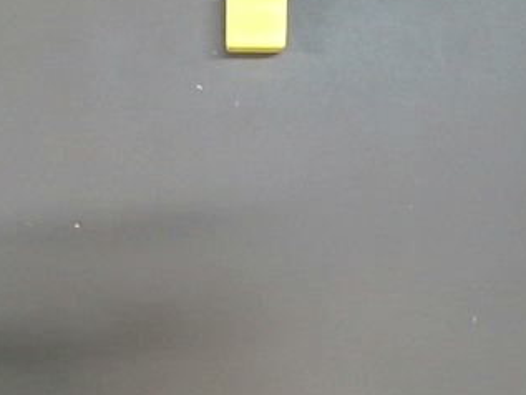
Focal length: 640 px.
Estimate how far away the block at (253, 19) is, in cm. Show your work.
True span ≈ 5.2 cm
Opposite edges: (224, 19), (287, 19)
Span in pixels = 287 − 224 = 63 px
Distance from the camera = focal length × true span ÷ span in pixels = 640 × 5.2 ÷ 63 = 52.8 cm
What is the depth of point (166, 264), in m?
0.613
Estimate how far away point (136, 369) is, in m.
0.634
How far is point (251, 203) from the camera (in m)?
0.600
